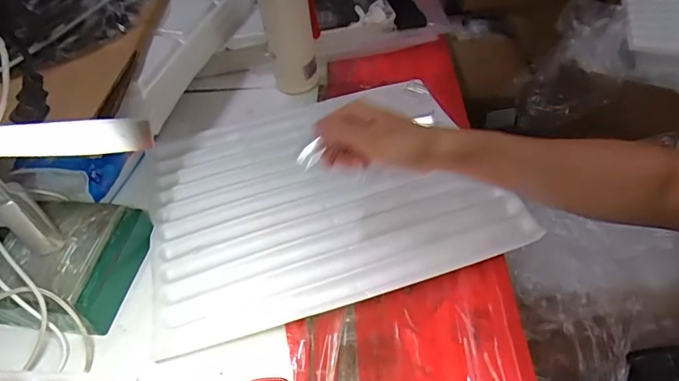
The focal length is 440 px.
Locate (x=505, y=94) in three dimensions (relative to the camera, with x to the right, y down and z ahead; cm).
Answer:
(46.0, -26.6, 123.5)

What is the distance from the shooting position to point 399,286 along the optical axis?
1.375 feet

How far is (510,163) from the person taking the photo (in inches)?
14.93

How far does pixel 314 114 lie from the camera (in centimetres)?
61.0

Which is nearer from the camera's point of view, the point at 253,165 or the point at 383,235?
the point at 383,235

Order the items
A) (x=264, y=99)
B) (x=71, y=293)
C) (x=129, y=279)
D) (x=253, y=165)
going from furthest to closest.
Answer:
1. (x=264, y=99)
2. (x=253, y=165)
3. (x=129, y=279)
4. (x=71, y=293)

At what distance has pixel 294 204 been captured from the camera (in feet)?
1.66

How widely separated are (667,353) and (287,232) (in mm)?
366

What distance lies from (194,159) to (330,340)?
11.90 inches

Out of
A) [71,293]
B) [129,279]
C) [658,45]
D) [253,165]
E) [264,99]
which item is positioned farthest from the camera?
[658,45]

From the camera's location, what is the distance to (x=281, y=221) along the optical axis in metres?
0.49

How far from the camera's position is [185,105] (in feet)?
2.15

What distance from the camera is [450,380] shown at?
15.07 inches

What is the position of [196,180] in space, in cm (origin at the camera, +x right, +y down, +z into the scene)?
(-17.7, -1.2, 54.8)

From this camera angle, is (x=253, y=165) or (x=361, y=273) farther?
(x=253, y=165)

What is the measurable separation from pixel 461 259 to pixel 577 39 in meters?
0.79

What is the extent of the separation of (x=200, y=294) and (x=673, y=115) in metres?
1.04

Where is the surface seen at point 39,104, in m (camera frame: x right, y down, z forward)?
(-0.227, -0.065, 0.333)

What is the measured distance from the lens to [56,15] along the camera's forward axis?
18.83 inches

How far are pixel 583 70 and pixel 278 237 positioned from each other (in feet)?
2.75

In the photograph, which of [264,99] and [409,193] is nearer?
[409,193]

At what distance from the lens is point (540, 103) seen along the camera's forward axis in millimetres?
1032

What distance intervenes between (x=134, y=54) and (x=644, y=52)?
967mm
